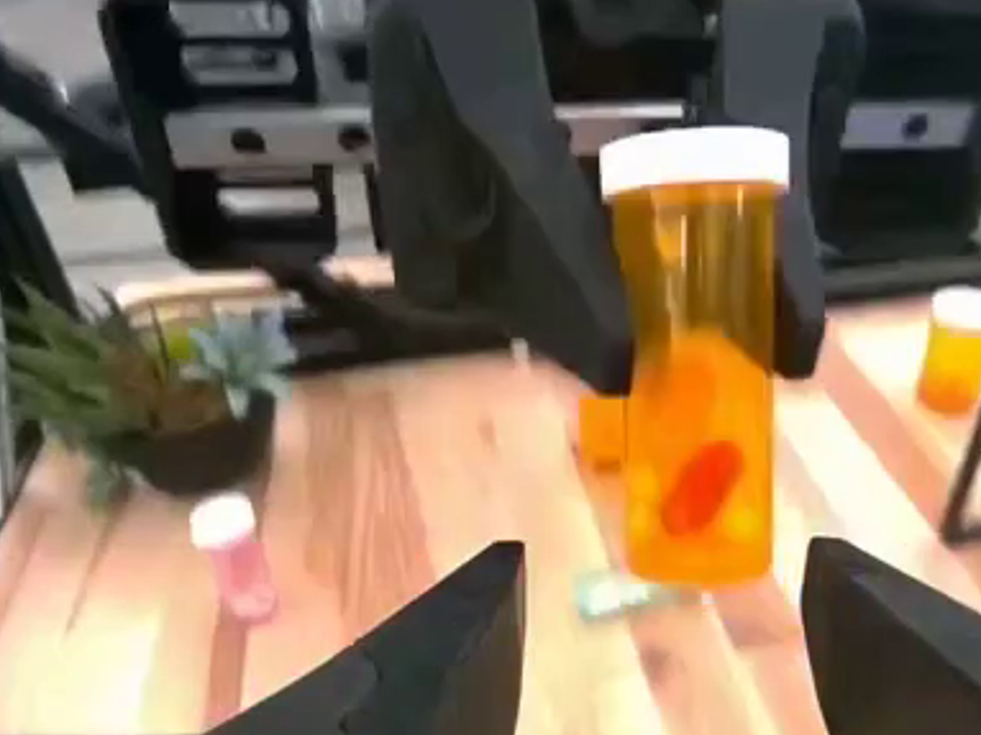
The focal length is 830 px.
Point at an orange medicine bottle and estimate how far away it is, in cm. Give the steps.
Location: (695, 183)
Edges: (694, 129), (694, 585)
Apparent size = 585 - 129 = 456 px
Actual size ≈ 5.9 cm
Distance from the camera = focal length * actual size / apparent size = 830 * 5.9 / 456 = 10.7 cm
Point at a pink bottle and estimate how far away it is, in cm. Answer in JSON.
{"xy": [224, 516], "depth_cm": 37.0}
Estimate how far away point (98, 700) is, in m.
0.362
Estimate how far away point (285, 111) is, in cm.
16.1
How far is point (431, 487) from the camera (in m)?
0.475
